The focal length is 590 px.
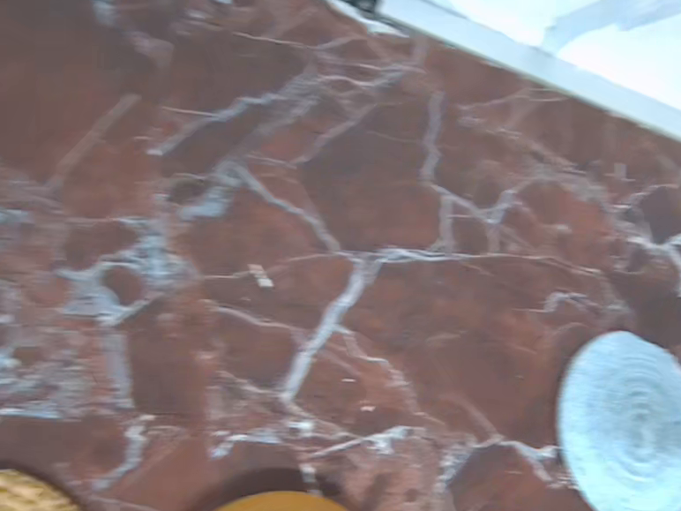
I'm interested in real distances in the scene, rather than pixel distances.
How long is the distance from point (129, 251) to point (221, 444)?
92 mm

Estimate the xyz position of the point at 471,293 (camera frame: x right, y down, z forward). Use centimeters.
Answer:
(7.5, 2.0, 32.8)

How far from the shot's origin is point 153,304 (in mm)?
292

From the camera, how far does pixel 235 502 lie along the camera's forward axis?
262 mm

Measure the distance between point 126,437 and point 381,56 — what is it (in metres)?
0.231

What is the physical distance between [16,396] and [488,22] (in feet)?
1.096

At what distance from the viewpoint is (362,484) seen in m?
0.284

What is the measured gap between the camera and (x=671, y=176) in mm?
387

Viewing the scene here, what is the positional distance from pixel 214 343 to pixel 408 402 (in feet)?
0.321

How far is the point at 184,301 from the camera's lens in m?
0.295

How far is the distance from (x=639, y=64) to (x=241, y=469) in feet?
1.186

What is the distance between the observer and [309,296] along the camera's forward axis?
1.012 feet

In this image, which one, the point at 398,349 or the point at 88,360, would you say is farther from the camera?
the point at 398,349

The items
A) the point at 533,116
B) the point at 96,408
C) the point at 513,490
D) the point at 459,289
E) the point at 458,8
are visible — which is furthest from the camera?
the point at 458,8

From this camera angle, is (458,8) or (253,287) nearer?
(253,287)

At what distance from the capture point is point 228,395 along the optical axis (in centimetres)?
28.6

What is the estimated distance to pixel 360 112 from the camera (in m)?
0.346

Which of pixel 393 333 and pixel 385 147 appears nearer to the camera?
pixel 393 333

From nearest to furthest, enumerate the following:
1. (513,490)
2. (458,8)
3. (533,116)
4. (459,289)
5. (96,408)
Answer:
(96,408), (513,490), (459,289), (533,116), (458,8)

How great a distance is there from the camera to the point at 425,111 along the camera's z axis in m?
0.356

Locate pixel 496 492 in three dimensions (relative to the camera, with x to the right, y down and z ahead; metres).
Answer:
(0.083, 0.118, 0.295)

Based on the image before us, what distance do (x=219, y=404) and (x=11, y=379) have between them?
3.19 inches

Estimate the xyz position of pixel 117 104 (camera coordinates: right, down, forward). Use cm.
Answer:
(-10.0, -6.3, 31.8)
